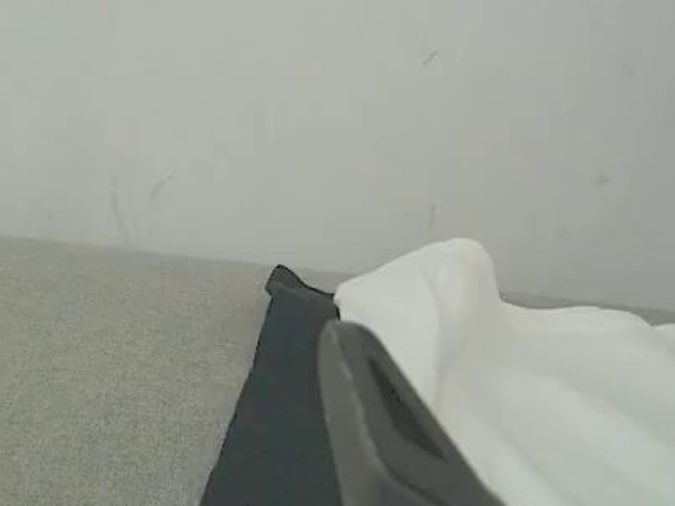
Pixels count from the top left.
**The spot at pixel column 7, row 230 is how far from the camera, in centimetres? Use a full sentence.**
The spot at pixel column 7, row 230 sits 67.9 cm from the camera.

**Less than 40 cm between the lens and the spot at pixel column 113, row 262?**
No

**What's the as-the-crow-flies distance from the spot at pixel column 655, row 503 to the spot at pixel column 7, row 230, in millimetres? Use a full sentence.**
Measured in 3D, the distance from the spot at pixel column 655, row 503 to the spot at pixel column 7, row 230 is 533 mm.

